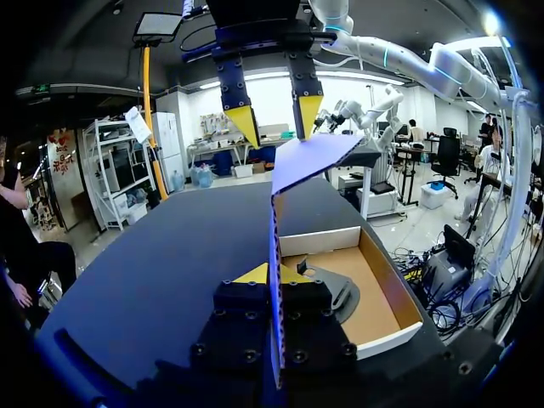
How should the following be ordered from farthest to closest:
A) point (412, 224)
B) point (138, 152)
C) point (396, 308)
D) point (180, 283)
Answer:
point (138, 152)
point (412, 224)
point (180, 283)
point (396, 308)

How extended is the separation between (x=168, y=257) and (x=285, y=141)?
4.266 m

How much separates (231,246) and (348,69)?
17.601 ft

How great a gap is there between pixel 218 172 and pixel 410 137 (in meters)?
5.367

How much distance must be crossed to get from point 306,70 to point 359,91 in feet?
18.188

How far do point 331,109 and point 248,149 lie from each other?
2520 millimetres

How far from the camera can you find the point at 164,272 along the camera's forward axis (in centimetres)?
26.1

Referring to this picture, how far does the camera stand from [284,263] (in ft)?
0.880

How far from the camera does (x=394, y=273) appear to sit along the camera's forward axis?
0.540 feet

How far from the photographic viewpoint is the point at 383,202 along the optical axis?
63.32 inches

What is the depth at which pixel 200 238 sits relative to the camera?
0.365m

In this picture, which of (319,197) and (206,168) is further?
(206,168)

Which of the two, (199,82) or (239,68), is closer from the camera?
(239,68)

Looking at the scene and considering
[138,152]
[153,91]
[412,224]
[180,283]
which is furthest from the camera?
[153,91]

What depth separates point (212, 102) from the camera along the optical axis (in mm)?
4301

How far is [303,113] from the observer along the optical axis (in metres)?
0.129

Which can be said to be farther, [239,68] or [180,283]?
[180,283]

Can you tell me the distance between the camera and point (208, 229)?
1.325ft

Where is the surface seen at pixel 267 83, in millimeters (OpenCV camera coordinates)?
(-163, -3110, 4101)

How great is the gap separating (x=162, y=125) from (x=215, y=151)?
1.555 meters

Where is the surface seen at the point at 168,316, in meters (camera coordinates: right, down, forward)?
(-0.143, 0.160, 0.175)

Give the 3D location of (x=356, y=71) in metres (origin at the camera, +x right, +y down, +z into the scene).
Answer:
(2.324, -3.573, 3.678)

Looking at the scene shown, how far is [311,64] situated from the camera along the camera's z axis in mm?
117
